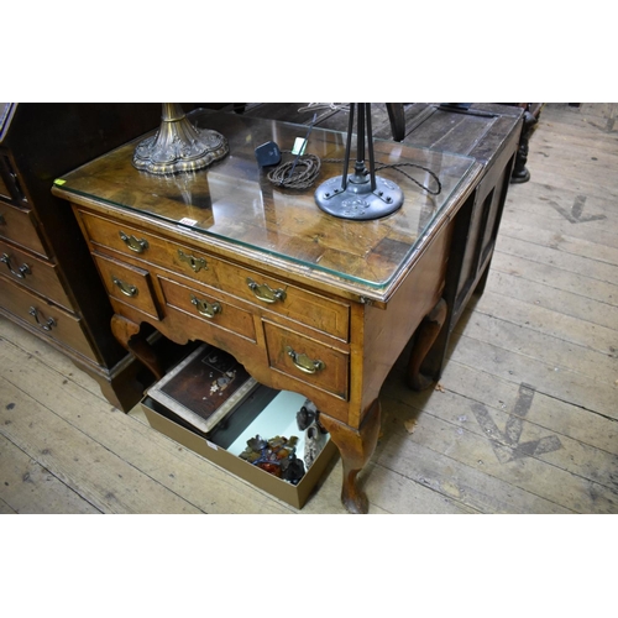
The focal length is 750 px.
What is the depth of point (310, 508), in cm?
180.7
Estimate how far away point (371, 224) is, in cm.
142.8
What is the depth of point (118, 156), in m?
1.69
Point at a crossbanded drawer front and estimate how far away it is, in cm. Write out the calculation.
Location: (224, 276)
Opposite edges: (80, 216), (347, 325)
Size in the image = sqrt((347 - 80)^2 + (325 - 216)^2) = 288 px
Physical size: about 57.0 cm
Depth = focal length * physical size / size in the image = 750 * 57.0 / 288 = 148.4 cm
